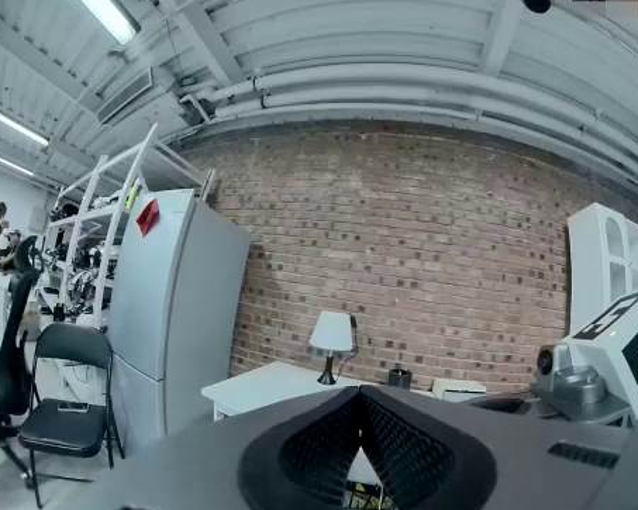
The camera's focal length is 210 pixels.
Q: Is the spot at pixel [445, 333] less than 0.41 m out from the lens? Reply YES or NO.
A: NO.
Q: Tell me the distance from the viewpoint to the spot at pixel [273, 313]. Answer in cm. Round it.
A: 126 cm.
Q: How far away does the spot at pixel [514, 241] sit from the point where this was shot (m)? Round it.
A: 1.00 m.
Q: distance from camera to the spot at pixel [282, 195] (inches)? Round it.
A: 59 in.
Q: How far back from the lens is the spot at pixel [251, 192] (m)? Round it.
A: 1.57 m.
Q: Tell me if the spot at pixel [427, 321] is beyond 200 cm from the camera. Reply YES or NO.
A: NO.
